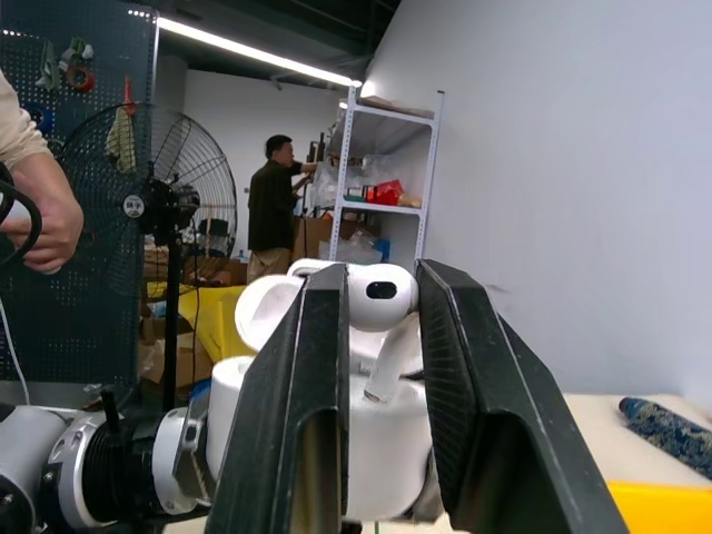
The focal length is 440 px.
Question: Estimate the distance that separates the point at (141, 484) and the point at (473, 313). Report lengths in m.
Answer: 0.247 m

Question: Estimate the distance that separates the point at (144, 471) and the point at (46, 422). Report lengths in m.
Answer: 0.074 m

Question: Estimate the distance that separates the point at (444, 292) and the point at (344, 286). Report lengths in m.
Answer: 0.018 m

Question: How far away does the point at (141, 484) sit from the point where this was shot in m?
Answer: 0.243 m

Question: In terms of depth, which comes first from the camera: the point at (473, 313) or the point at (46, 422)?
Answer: The point at (473, 313)

